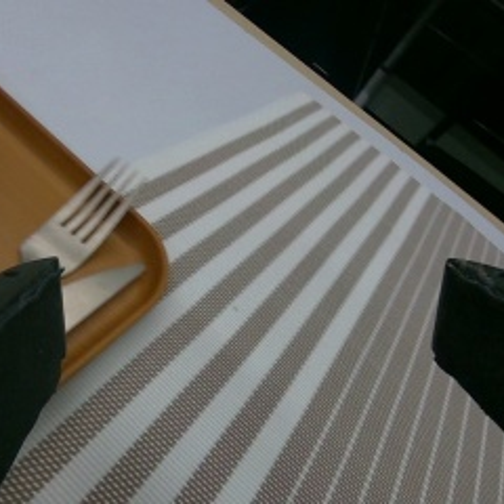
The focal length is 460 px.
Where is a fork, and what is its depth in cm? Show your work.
Position in the image: (70, 236)
Opposite edges: (68, 203), (102, 240)
Size in pixels = √((102 − 68)² + (240 − 203)²) = 50 px
Actual size ≈ 2.3 cm
Depth = focal length × actual size ÷ size in pixels = 460 × 2.3 ÷ 50 = 21.2 cm
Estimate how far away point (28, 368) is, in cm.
7.6
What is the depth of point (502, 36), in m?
1.028
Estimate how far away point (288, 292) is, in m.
0.244
